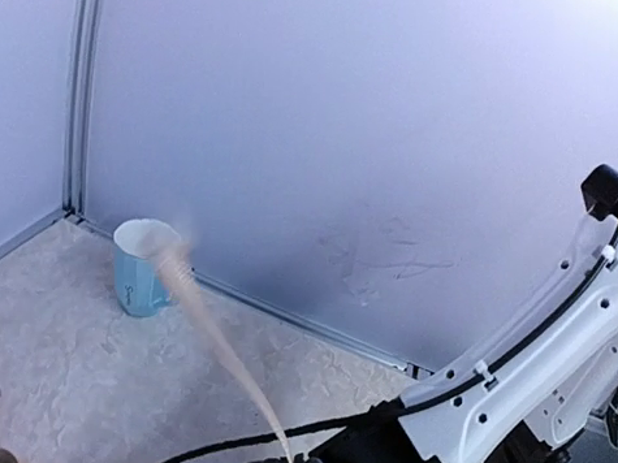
Question: Tell me the distance from the camera to the thin tan ribbon @ (221, 343). No need to be exact.
Answer: Approximately 57 centimeters.

Question: Tell me the distance from the camera to point (21, 438). No need to be exact.
Answer: It's about 37 centimeters away.

Question: Which is further off, point (491, 27) or point (102, 34)?
Answer: Point (102, 34) is deeper.

Question: Point (376, 281) is less than 40 centimeters from camera, true?
Answer: No.

Question: How far is point (21, 438) from the thin tan ribbon @ (221, 343)? No need to be exact.
Answer: About 28 centimeters, straight-line.

Question: What's the depth of point (444, 4) in this frame? No need to be exact.
Answer: Roughly 49 centimeters from the viewpoint.

Question: So is point (550, 30) further from the camera than 20 centimeters, would you say?
Answer: Yes.

